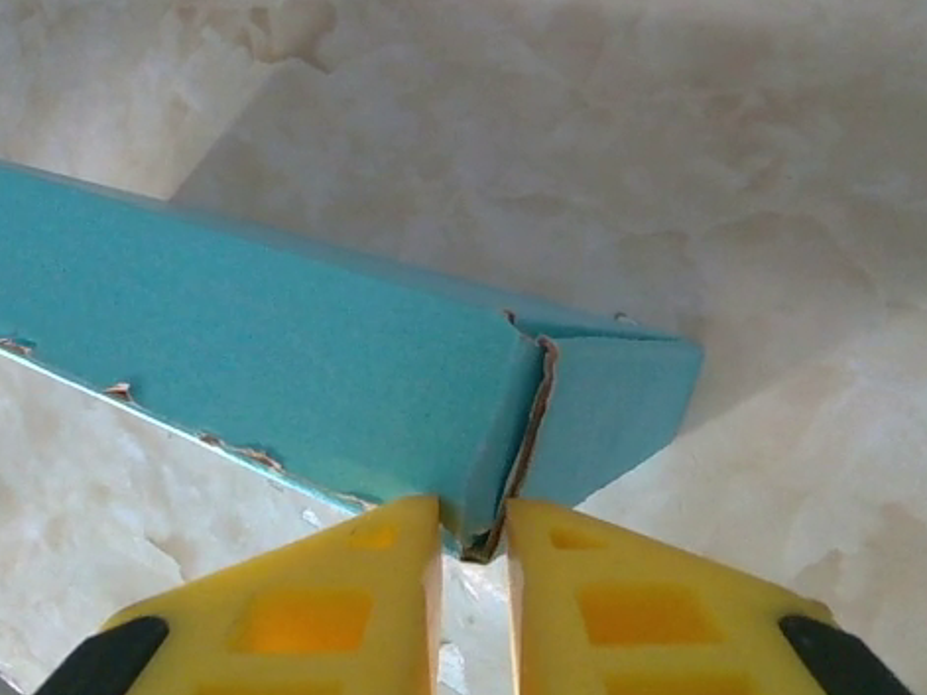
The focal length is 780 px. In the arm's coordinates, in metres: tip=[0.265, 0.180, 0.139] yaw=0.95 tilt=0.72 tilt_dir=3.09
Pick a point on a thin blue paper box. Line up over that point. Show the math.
Thin blue paper box: pixel (369, 379)
Going straight down, the gripper lands at: (480, 536)
Offset right in the picture ≈ -0.015 m
Offset up in the picture ≈ 0.019 m
Picture right, in the arm's axes = (cos(yaw), sin(yaw)) = (cos(0.95), sin(0.95)) = (0.582, 0.813)
Picture up, in the arm's axes = (-sin(yaw), cos(yaw)) = (-0.813, 0.582)
Move = offset right · picture right + offset up · picture up = -0.015 · (0.582, 0.813) + 0.019 · (-0.813, 0.582) = (-0.024, -0.001) m
New position = tip + move = (0.265, 0.180) + (-0.024, -0.001) = (0.241, 0.179) m
Distance to move = √((-0.024)² + (-0.001)²) = 0.024 m
Lined up to begin with (within 0.02 m)? 0.024 ≥ 0.02, so no
